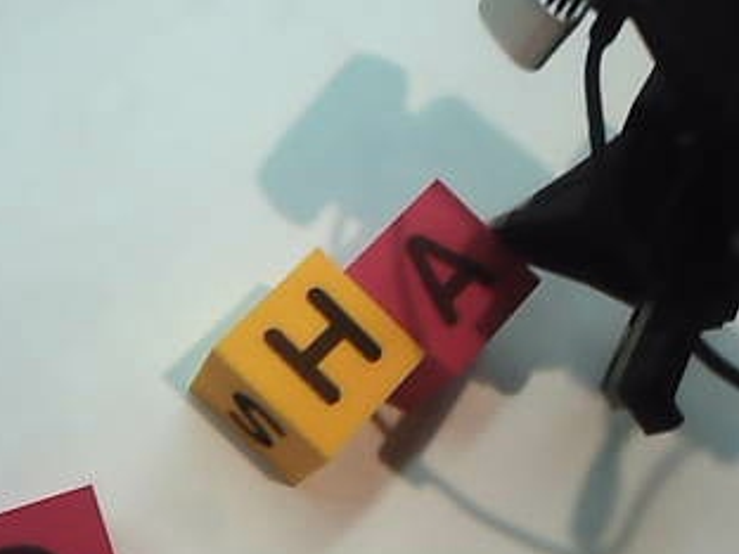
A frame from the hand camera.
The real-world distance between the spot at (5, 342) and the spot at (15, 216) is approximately 5 cm.
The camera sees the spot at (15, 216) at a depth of 37 cm.
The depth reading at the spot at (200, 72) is 41 cm.
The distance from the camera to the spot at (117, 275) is 38 cm.
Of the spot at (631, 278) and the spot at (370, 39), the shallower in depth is the spot at (631, 278).
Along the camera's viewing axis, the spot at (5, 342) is 36 cm out.
